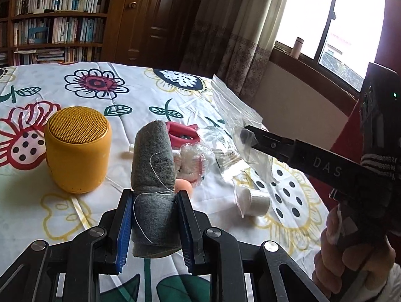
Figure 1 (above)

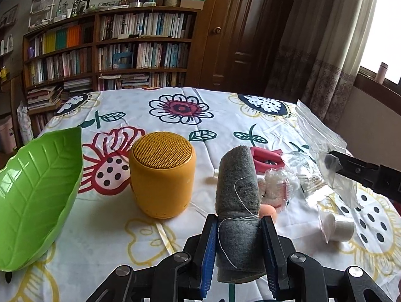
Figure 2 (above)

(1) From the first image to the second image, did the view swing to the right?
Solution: No
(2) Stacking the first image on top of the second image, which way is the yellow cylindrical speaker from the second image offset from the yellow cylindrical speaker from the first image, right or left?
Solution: Right
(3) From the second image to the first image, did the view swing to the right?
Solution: Yes
